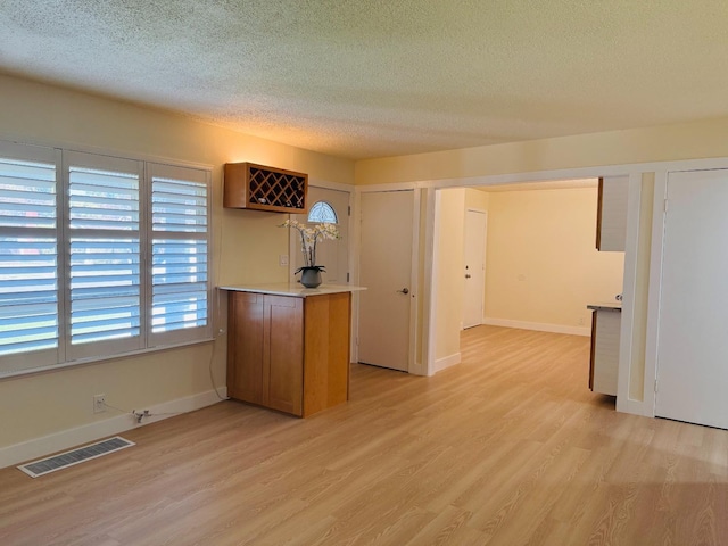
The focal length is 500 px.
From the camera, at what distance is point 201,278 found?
4.23 m

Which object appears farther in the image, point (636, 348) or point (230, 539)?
point (636, 348)

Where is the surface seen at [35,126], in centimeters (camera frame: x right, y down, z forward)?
(-211, -94, 320)

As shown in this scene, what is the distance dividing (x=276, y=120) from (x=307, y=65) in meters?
1.30

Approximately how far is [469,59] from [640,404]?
3291 mm

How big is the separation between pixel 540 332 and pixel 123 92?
7.10 m

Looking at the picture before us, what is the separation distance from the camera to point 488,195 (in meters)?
9.03

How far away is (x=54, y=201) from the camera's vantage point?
128 inches

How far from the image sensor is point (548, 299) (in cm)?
848

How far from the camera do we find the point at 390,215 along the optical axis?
5.68 meters

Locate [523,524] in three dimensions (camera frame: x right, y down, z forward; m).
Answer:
(0.82, 1.29, 2.54)

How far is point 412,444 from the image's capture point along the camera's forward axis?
11.7ft

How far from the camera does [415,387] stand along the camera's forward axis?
16.4 feet

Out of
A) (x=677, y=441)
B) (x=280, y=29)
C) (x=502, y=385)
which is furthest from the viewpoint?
(x=502, y=385)

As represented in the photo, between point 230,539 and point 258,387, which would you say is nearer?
point 230,539

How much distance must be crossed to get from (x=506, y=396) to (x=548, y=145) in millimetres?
2372

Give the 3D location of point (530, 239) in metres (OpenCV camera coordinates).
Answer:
(2.90, -0.58, 8.67)

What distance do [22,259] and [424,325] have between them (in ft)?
12.2

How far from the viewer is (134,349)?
3.77 meters

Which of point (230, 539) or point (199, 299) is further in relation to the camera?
point (199, 299)

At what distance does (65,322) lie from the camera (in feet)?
11.0

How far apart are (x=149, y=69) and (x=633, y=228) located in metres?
3.84

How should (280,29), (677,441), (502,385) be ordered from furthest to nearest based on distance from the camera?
1. (502,385)
2. (677,441)
3. (280,29)
